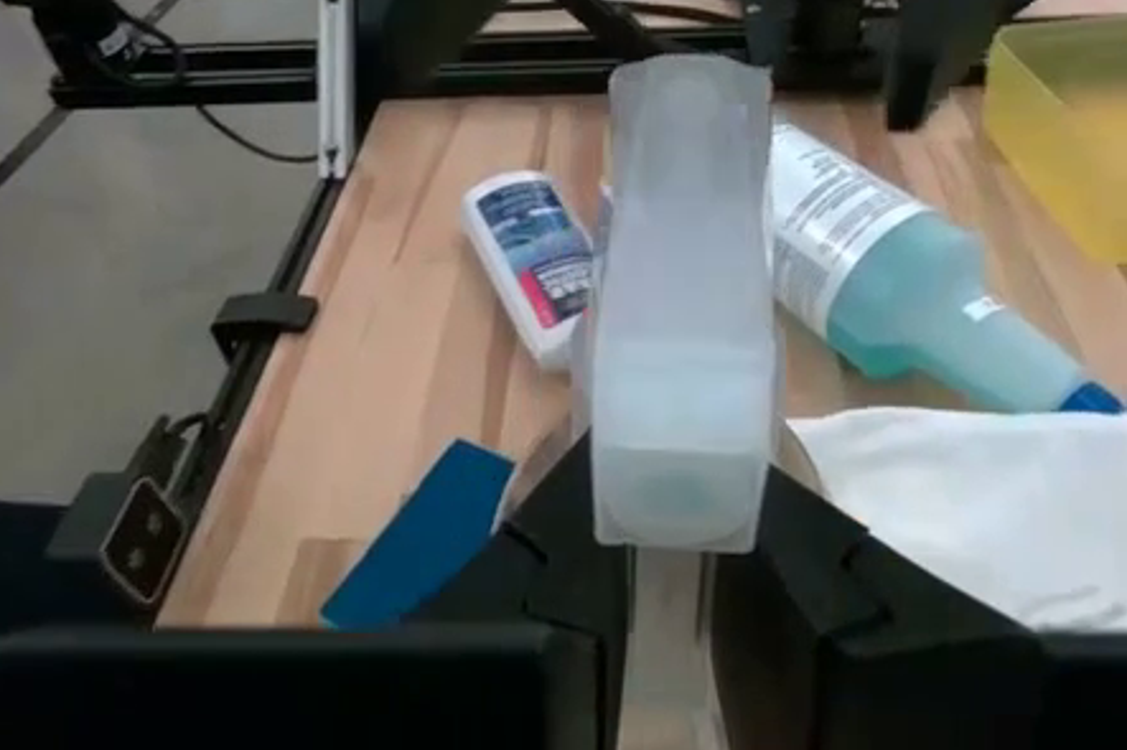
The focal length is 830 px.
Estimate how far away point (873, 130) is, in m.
0.608
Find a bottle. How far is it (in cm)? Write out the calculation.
Pixel: (878, 265)
Edges: (870, 375), (965, 233)
Span in the image = √((965 − 870)² + (375 − 233)²) = 171 px
True span ≈ 8.2 cm
Depth = focal length × true span / span in the image = 830 × 8.2 / 171 = 39.8 cm
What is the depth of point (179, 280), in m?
1.789
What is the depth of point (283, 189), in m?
2.015
